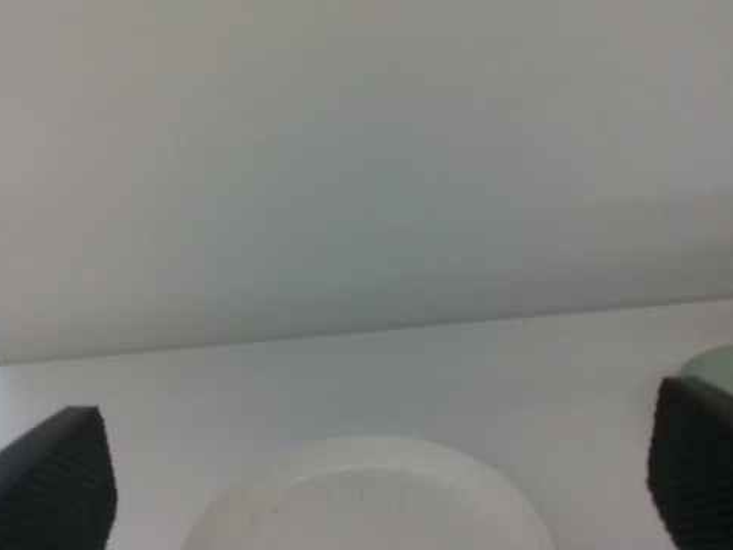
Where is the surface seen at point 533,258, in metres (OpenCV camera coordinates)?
(0.158, -0.015, 0.657)

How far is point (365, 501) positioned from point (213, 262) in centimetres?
30.1

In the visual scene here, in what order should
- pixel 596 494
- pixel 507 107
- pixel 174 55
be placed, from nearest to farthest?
pixel 596 494
pixel 174 55
pixel 507 107

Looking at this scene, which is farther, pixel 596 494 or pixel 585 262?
pixel 585 262

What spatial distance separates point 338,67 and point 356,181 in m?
0.097

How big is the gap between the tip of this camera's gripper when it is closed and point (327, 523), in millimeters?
291

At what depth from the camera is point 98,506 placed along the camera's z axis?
0.113 m

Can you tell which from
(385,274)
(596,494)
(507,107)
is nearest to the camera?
(596,494)

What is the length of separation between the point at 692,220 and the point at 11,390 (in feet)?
2.018

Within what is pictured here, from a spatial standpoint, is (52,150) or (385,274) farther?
(385,274)

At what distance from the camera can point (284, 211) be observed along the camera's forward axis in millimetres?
616

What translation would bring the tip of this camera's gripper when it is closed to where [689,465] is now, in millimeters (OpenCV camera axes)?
(49, -2, -11)

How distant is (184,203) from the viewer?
1.980 feet

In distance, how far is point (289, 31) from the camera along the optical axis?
553 millimetres

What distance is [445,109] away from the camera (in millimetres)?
591

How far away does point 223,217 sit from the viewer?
2.008ft

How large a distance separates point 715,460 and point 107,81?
1.821 ft

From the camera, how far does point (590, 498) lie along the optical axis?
404 mm

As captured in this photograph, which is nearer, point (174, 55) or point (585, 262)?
point (174, 55)

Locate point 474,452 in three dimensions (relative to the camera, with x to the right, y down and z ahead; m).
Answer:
(0.069, 0.115, 0.448)

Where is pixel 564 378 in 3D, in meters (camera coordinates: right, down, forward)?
(0.149, 0.078, 0.527)

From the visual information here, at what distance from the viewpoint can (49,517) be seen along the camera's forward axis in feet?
0.323

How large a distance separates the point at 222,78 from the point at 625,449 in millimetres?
409

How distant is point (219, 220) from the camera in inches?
24.14

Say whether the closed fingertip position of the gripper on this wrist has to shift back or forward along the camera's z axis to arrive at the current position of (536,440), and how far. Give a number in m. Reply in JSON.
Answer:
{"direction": "forward", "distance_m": 0.338}

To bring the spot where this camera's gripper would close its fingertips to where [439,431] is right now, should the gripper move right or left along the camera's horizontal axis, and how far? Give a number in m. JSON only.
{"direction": "right", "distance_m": 0.048}

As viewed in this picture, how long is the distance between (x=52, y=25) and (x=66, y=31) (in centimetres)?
1.1
